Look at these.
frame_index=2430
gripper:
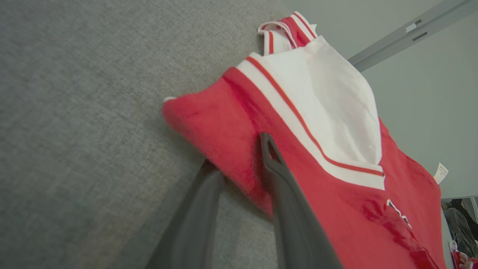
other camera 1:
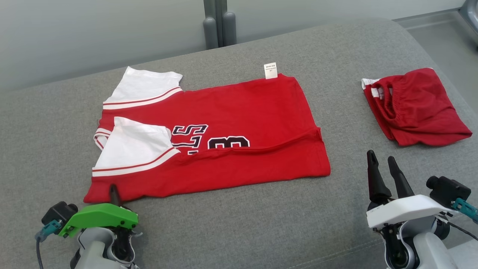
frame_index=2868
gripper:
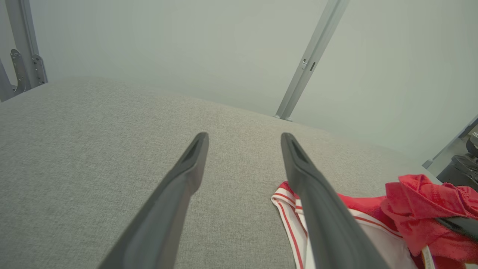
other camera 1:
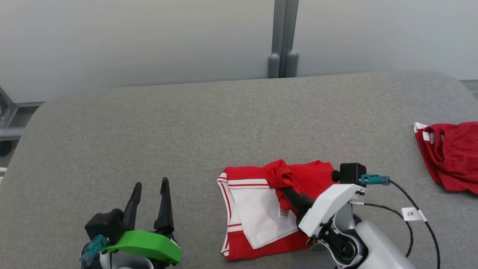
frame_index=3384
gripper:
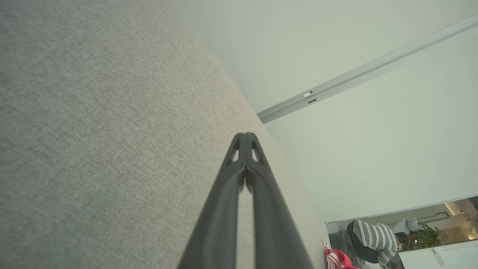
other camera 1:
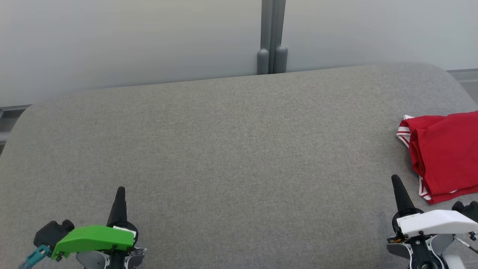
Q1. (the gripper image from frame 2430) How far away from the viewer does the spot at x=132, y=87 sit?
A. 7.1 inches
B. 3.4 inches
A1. B.

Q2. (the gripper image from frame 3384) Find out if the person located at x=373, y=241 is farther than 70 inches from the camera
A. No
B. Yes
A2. B.

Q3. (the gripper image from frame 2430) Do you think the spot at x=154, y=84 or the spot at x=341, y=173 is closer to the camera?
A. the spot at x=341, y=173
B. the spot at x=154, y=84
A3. B.

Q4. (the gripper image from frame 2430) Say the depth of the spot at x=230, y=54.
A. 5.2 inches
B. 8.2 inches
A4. A.

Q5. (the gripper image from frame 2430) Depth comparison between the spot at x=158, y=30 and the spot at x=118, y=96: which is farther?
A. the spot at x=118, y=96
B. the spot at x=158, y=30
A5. B.

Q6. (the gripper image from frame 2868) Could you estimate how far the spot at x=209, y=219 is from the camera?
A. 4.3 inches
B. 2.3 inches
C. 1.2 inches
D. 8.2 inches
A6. D.

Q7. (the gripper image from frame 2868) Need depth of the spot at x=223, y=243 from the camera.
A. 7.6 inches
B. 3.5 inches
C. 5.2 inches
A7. A.

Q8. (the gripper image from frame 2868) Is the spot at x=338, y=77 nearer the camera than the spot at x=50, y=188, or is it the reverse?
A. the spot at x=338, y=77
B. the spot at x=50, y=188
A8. B.

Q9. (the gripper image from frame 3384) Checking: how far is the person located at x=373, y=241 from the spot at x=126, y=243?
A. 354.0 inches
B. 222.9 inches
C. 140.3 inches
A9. C.

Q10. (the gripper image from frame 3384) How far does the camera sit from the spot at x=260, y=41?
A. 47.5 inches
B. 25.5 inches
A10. B.

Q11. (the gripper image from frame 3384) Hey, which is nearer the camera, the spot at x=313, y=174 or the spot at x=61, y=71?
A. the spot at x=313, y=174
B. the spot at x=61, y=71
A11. B.

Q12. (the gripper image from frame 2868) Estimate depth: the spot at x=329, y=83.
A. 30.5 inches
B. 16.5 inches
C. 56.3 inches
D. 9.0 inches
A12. A.

